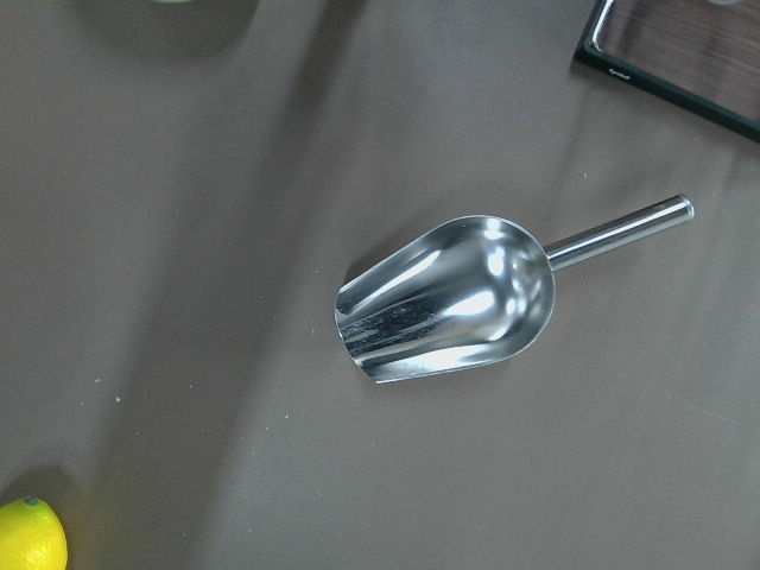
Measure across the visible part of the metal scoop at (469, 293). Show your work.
Actual size ≈ 20.7 cm
Opposite edges: (349, 354), (629, 214)
Apparent size = sqrt((629 - 349)^2 + (354 - 214)^2) = 313 px
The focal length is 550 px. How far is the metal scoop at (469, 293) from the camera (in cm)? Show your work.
Distance from the camera = focal length * actual size / apparent size = 550 * 20.7 / 313 = 36.4 cm
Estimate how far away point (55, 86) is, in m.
0.37
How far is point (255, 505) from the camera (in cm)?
39.1
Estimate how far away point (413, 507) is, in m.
0.40
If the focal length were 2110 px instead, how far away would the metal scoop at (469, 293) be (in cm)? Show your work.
Distance from the camera = focal length * actual size / apparent size = 2110 * 20.7 / 313 = 139.5 cm
